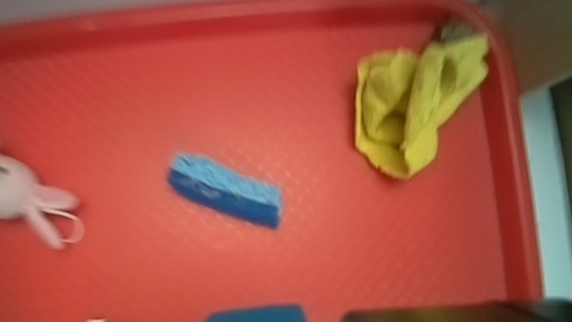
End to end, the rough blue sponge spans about 0.076 m.
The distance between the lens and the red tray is 0.270 m.
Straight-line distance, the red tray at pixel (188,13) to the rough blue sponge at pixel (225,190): 0.120 m.
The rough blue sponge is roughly 0.027 m across.
